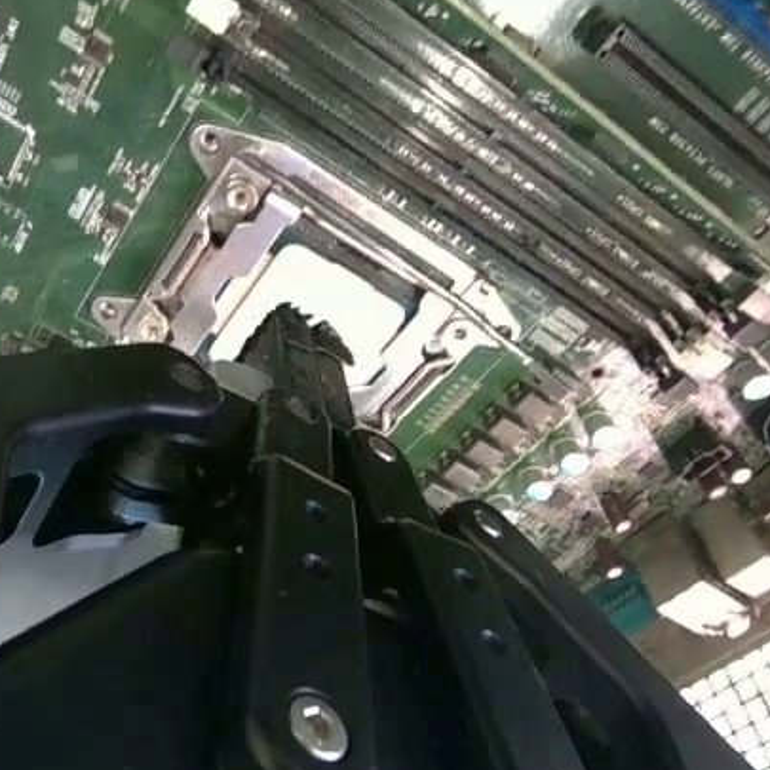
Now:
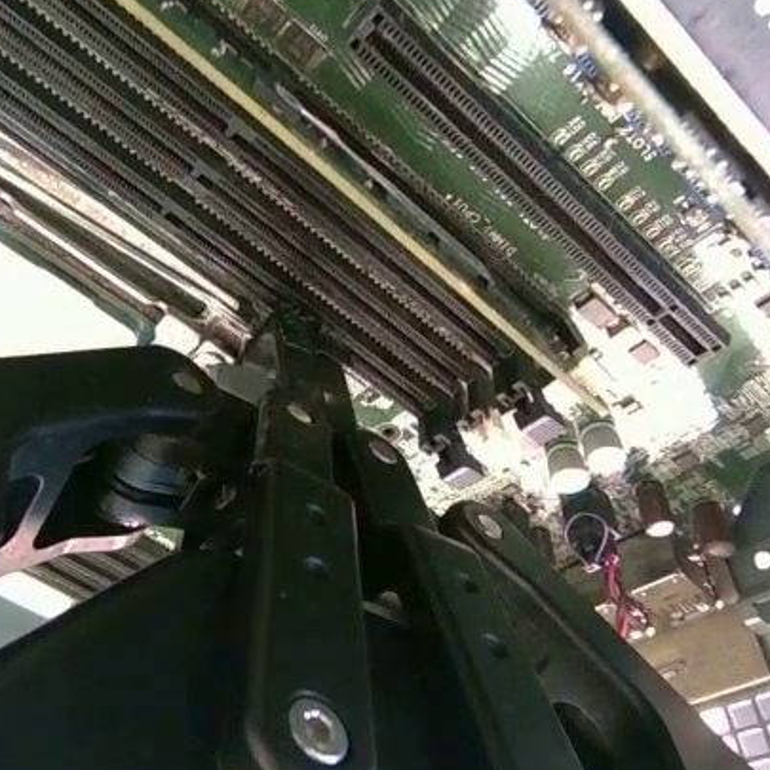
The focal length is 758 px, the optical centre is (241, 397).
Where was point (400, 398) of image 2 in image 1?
[613, 334]
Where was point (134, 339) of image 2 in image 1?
[402, 314]
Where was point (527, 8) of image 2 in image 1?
[713, 17]
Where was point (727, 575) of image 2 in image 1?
out of view
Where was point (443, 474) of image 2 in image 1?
[666, 388]
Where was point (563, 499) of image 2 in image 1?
[754, 405]
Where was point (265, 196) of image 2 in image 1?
[515, 183]
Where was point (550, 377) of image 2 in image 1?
[739, 299]
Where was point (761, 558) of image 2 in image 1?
out of view
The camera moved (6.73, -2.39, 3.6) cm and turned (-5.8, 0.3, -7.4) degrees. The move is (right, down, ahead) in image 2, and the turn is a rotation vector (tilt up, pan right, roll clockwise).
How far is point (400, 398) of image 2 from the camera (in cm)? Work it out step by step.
Match in image 1: (613, 334)
Lens distortion: small
Without the rotation = (613, 334) rotated by (5.8, -0.3, 7.4) degrees = (622, 305)
Shift in x = 622 - 400 = 222 px
Pixels from centre = 622 - 241 = 381 px
Depth = (focal length * move right - pixels from centre * move ahead) / shift = (758 * 6.73 - 381 * 3.6) / 222 = (5101.34 - 1371.6) / 222 = 3729.74 / 222 = 16.8 cm
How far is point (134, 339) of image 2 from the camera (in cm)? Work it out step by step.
Match in image 1: (402, 314)
Lens distortion: small
Without the rotation = (402, 314) rotated by (5.8, -0.3, 7.4) degrees = (415, 257)
Shift in x = 415 - 134 = 281 px
Pixels from centre = 415 - 241 = 174 px
Depth = (focal length * move right - pixels from centre * move ahead) / shift = (758 * 6.73 - 174 * 3.6) / 281 = (5101.34 - 626.4) / 281 = 4474.94 / 281 = 15.9 cm
